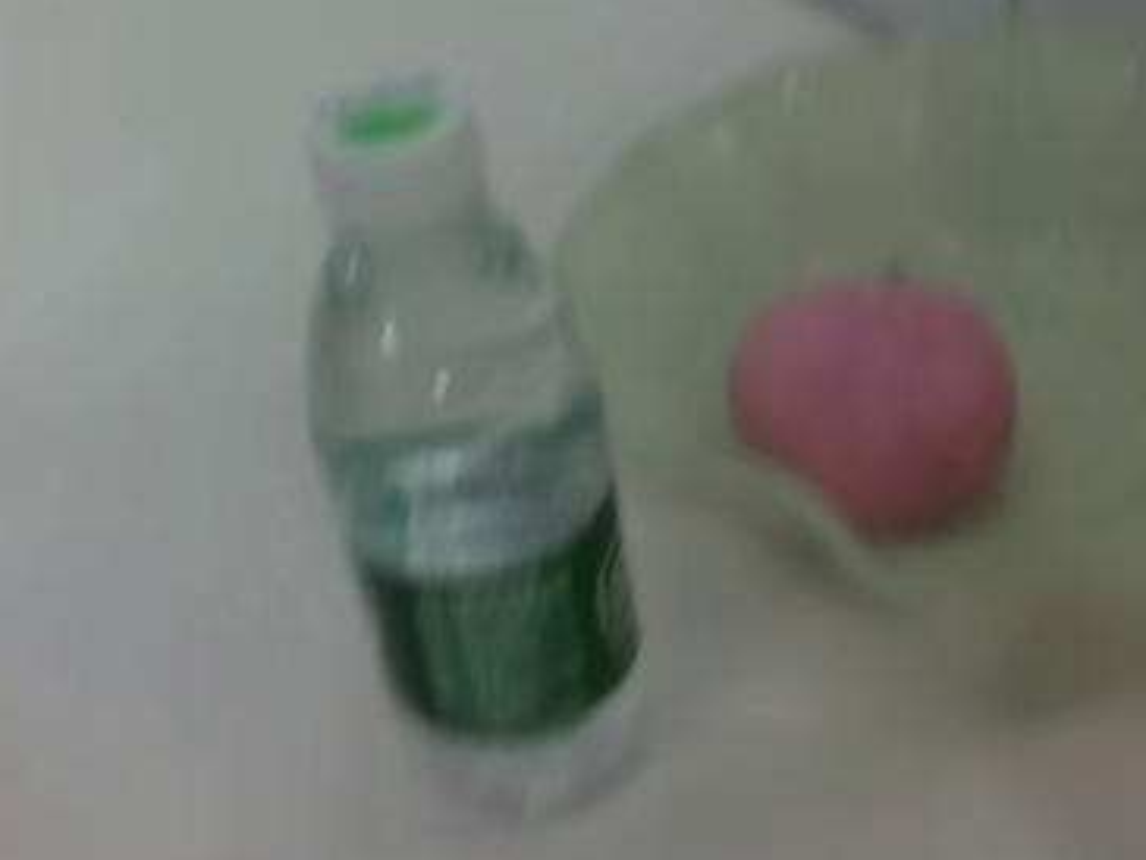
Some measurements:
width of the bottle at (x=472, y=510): 5.6 cm
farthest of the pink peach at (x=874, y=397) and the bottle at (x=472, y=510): The pink peach
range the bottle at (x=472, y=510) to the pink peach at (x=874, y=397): 12.2 cm
